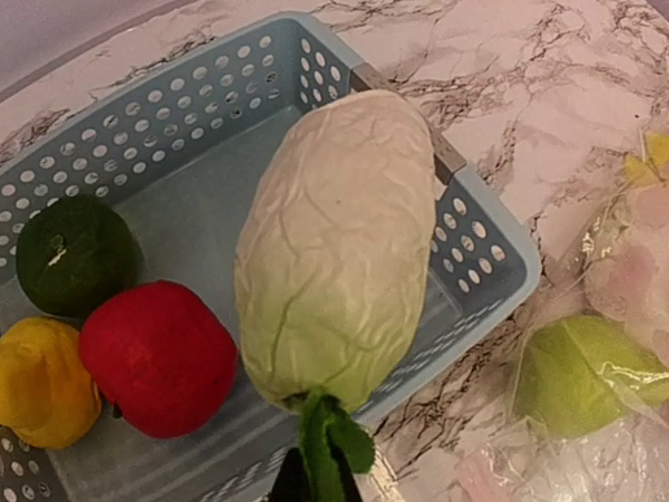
<question>Depth of pixel x=641, y=243 from the viewer, in cm? A rough figure will do. Format: JSON</question>
<answer>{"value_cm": 22}</answer>
<question>Depth of pixel x=328, y=336 from the viewer, in cm? A rough figure will do. Format: JSON</question>
<answer>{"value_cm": 9}</answer>
<question>Depth of pixel x=205, y=357 from the viewer, in cm? A rough figure will do. Format: JSON</question>
<answer>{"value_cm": 18}</answer>
<question>Depth of pixel x=192, y=129 from the viewer, in cm? A rough figure will do. Format: JSON</question>
<answer>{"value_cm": 27}</answer>
<question>Depth of pixel x=209, y=262 from the viewer, in cm? A rough figure will do. Format: JSON</question>
<answer>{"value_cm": 26}</answer>
<question>Depth of pixel x=567, y=402 from the viewer, in cm? A rough figure will do. Format: JSON</question>
<answer>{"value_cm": 18}</answer>
